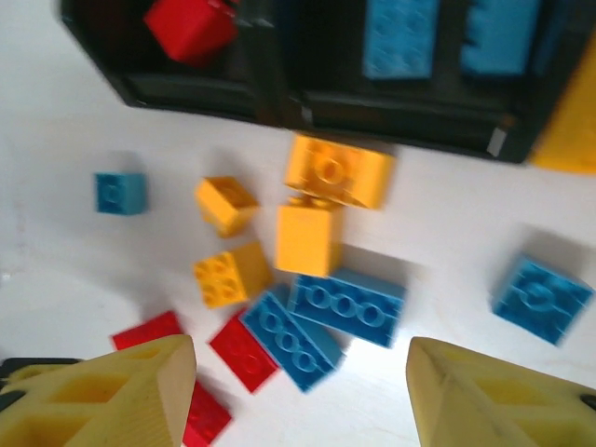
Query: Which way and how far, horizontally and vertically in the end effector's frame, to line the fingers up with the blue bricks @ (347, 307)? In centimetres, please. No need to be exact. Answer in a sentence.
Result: In the end effector's frame, pointing the fingers straight at the blue bricks @ (347, 307) calls for a shift of 3 centimetres to the right and 7 centimetres down.
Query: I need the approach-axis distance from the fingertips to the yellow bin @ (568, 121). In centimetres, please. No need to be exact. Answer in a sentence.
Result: The forward distance from the fingertips along the gripper's axis to the yellow bin @ (568, 121) is 7 centimetres.
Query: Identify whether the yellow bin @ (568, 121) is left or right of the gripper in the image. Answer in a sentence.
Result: Relative to the end effector, the yellow bin @ (568, 121) falls on the right.
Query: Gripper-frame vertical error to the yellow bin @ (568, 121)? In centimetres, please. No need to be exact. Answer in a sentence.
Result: The up/down move of the end effector in its own frame that lines it up with the yellow bin @ (568, 121) is 4 centimetres up.
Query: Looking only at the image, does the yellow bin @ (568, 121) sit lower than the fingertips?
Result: No.
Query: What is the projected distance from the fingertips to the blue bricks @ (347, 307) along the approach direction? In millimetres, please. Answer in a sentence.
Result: Only counting the approach direction, the blue bricks @ (347, 307) is forward of the fingertip plane by 103 millimetres.
